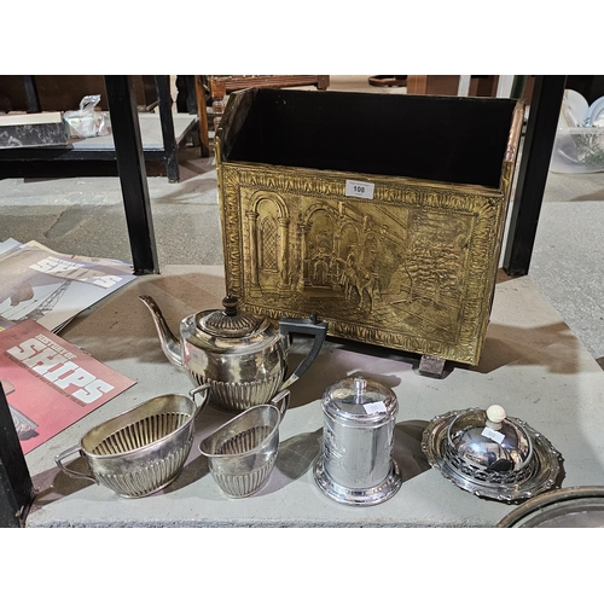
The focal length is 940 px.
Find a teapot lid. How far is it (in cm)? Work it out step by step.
Location: (232, 321)
Opposite edges: (201, 319), (267, 324)
Apparent span = √((267 − 201)² + (324 − 319)²) = 66 px
True span ≈ 9.1 cm
Distance from the camera = focal length × true span / apparent span = 940 × 9.1 / 66 = 129.6 cm
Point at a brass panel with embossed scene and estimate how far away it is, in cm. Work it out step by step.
Location: (367, 213)
Opposite edges: (218, 172), (500, 247)
Apparent span = √((500 − 218)² + (247 − 172)²) = 292 px
True span ≈ 43.3 cm
Distance from the camera = focal length × true span / apparent span = 940 × 43.3 / 292 = 139.4 cm
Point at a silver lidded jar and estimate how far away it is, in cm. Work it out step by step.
Location: (358, 442)
Opposite edges: (358, 505), (359, 377)
Apparent span = √((359 − 358)² + (505 − 377)²) = 128 px
True span ≈ 16.0 cm
Distance from the camera = focal length × true span / apparent span = 940 × 16.0 / 128 = 117.5 cm
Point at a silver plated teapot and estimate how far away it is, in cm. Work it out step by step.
Location: (236, 352)
Opposite edges: (161, 340), (311, 364)
Apparent span = √((311 − 161)² + (364 − 340)²) = 152 px
True span ≈ 20.7 cm
Distance from the camera = focal length × true span / apparent span = 940 × 20.7 / 152 = 128.0 cm
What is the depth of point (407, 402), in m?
1.364
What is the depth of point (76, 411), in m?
1.341
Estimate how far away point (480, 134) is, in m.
1.503
